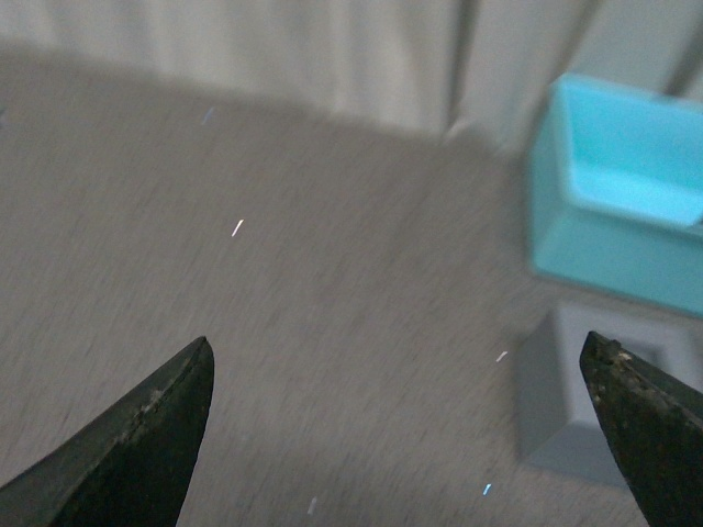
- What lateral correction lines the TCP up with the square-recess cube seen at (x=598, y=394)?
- Right: 4.4 centimeters
